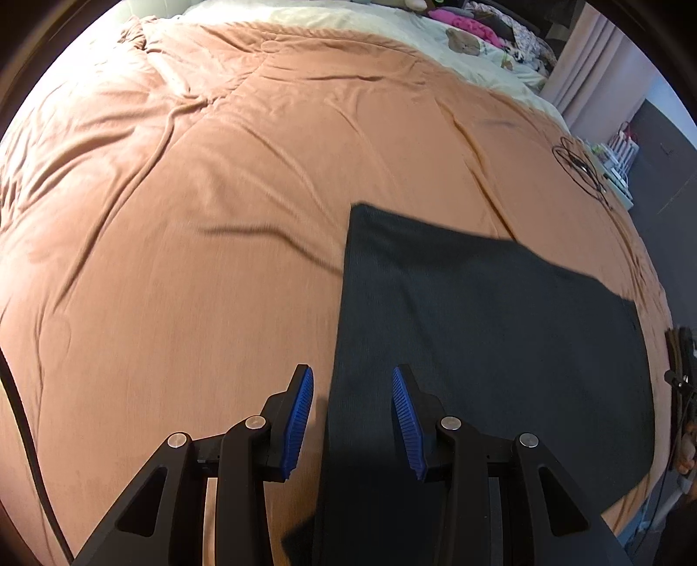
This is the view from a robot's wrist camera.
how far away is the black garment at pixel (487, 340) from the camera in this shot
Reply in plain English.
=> The range from the camera to the black garment at pixel (487, 340) is 18 cm.
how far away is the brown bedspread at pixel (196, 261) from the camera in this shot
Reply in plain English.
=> The range from the camera to the brown bedspread at pixel (196, 261) is 18 cm.
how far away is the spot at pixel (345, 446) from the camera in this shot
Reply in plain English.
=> The range from the camera to the spot at pixel (345, 446) is 14 cm.
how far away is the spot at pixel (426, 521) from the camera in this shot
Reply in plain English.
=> The range from the camera to the spot at pixel (426, 521) is 12 cm.
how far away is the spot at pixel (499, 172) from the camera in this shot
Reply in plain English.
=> The range from the camera to the spot at pixel (499, 172) is 33 cm.
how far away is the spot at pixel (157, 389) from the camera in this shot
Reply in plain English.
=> The range from the camera to the spot at pixel (157, 389) is 13 cm.
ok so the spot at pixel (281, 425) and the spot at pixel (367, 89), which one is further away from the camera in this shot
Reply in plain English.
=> Between the spot at pixel (281, 425) and the spot at pixel (367, 89), the one lying at greater depth is the spot at pixel (367, 89).
